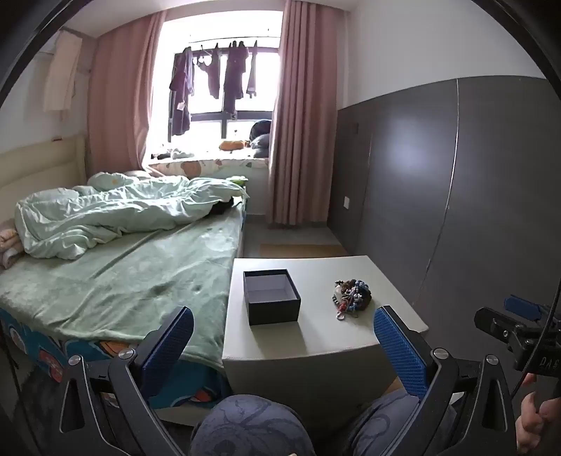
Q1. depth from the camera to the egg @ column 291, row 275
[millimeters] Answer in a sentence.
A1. I don't see an egg.

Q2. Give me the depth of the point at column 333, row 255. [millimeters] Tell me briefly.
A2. 1601 mm from the camera.

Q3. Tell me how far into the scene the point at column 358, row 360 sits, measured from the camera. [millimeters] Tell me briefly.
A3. Roughly 366 mm.

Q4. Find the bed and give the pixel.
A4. column 116, row 280

